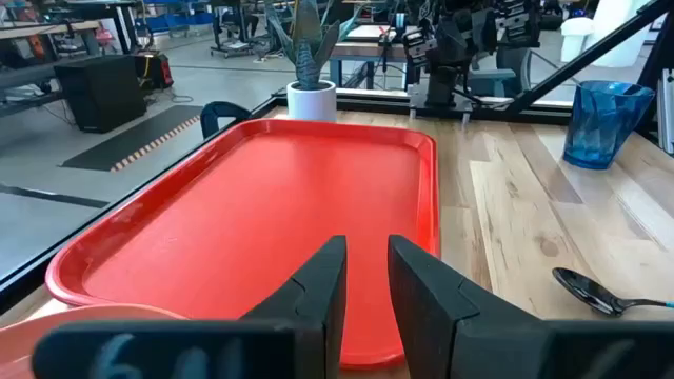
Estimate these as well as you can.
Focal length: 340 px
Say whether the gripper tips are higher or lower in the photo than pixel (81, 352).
Higher.
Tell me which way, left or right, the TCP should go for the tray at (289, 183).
left
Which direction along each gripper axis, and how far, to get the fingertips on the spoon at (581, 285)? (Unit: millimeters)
194 right, 116 down and 145 forward
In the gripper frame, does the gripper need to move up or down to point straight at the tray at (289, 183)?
down
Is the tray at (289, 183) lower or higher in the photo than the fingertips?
Higher.
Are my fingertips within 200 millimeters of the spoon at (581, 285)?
No.
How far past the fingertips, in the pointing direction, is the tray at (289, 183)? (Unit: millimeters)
357
